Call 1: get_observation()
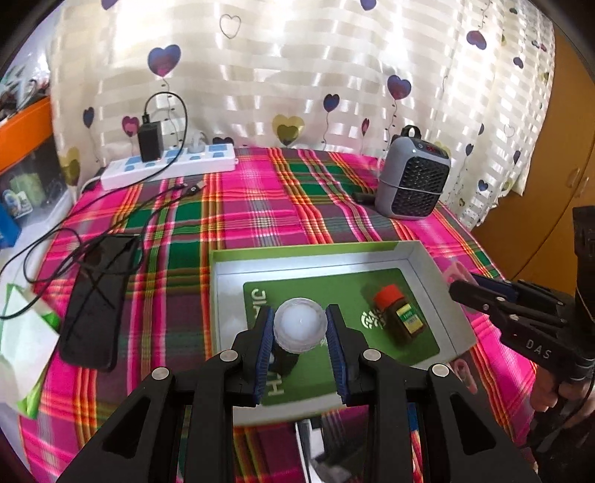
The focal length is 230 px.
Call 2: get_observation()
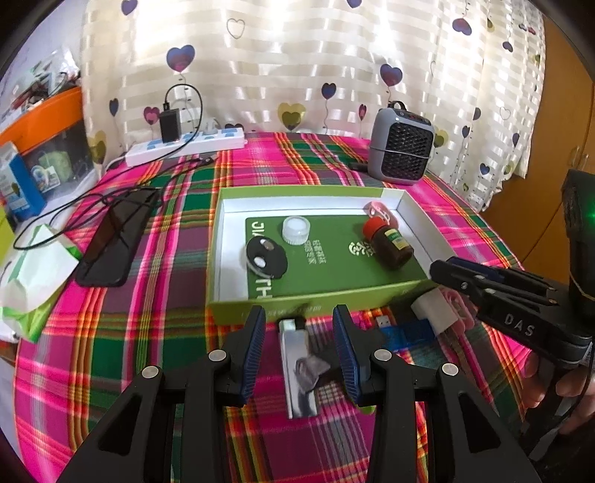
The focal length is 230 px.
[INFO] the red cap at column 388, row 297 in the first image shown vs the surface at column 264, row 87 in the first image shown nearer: The red cap at column 388, row 297 in the first image shown.
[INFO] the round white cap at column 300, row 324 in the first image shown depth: 11cm.
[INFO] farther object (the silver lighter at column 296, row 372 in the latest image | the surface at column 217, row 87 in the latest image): The surface at column 217, row 87 in the latest image.
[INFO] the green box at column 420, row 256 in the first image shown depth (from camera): 25cm.
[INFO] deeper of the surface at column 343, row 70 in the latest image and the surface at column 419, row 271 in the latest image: The surface at column 343, row 70 in the latest image.
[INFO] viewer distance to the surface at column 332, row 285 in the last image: 20cm.
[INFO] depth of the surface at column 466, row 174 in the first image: 70cm.
